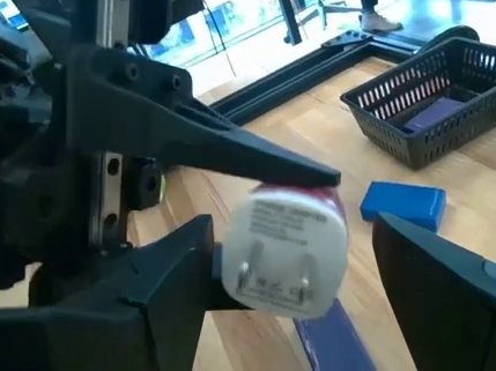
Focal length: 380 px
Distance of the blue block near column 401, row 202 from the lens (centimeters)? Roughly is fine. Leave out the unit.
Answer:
31
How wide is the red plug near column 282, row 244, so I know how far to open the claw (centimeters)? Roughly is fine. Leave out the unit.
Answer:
3
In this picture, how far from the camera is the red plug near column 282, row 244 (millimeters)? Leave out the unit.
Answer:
89
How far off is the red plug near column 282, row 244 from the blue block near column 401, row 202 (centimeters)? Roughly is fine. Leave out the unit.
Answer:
24
